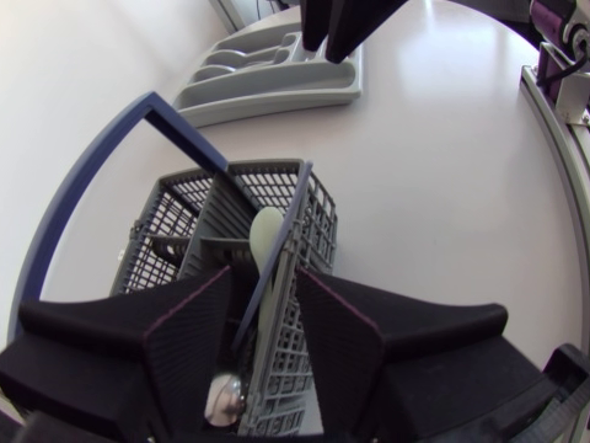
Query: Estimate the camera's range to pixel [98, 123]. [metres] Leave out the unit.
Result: 0.563
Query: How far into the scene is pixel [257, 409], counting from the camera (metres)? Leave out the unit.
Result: 0.130
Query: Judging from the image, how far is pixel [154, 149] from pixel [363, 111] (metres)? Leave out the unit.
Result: 0.419
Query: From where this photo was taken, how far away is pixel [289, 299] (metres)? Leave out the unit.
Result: 0.162
